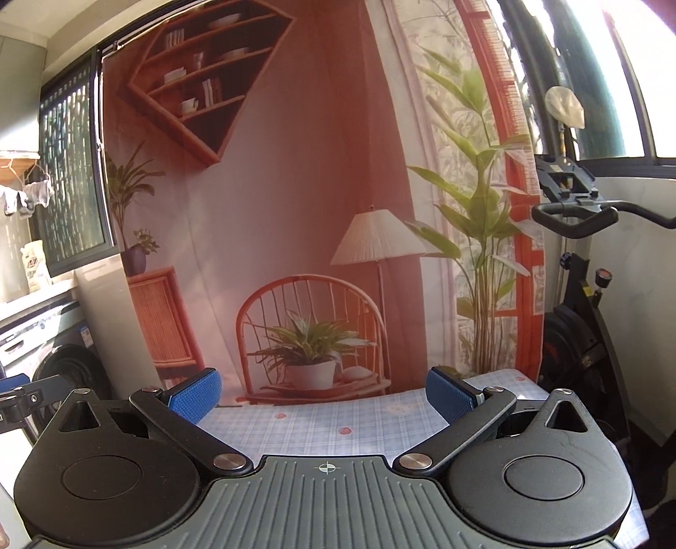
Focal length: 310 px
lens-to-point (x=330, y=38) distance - 63cm
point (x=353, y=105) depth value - 69cm
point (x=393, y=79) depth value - 66cm
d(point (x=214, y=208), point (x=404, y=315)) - 59cm
